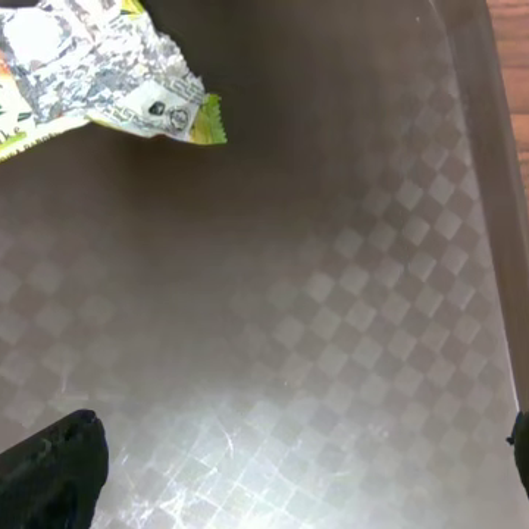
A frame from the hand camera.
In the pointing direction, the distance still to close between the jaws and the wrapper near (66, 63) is 14.7 centimeters.
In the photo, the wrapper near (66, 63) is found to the left of the gripper.
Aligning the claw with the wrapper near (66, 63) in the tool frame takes 10.2 centimeters left and 6.0 centimeters up.
